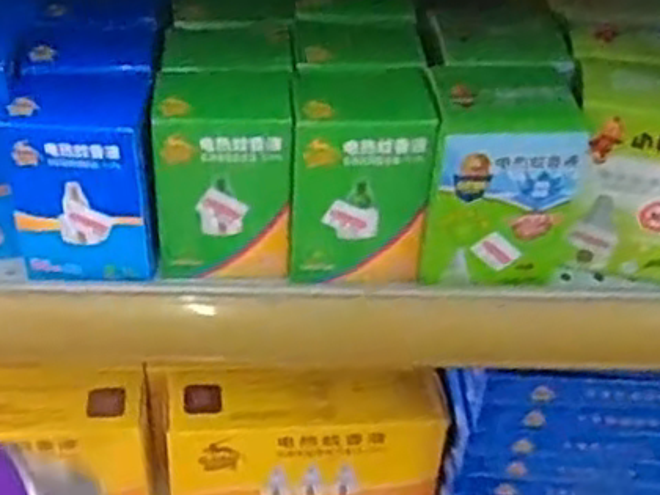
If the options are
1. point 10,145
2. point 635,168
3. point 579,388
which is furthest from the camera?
point 579,388

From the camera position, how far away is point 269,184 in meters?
0.471

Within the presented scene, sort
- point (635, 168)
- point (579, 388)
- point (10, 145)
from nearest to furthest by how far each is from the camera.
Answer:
point (10, 145), point (635, 168), point (579, 388)

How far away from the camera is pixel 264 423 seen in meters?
0.637

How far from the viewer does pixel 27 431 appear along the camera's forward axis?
60.4 centimetres

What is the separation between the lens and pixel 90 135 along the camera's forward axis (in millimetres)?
441

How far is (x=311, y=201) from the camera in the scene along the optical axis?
0.478m

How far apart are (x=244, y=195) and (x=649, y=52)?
216 mm

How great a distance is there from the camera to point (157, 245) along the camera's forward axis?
19.39 inches

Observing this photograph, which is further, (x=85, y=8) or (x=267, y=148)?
(x=85, y=8)

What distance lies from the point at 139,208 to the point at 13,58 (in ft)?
0.332

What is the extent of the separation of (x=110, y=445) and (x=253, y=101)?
0.900ft

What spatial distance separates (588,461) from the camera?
0.631m

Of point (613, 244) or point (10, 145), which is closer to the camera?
point (10, 145)

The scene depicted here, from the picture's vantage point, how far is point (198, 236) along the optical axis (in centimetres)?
49.2

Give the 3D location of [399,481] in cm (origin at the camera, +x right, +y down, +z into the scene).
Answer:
(4.5, 15.5, 66.2)

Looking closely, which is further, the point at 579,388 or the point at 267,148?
the point at 579,388

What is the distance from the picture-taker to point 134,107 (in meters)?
0.447

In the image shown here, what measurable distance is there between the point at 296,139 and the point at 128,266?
0.114m

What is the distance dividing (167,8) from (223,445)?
0.911 feet

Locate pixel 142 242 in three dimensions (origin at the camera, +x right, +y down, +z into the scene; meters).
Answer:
(-0.095, -0.002, 0.483)

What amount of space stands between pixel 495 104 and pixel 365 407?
25.7cm

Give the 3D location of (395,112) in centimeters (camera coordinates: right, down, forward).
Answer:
(3.0, -6.3, 45.7)
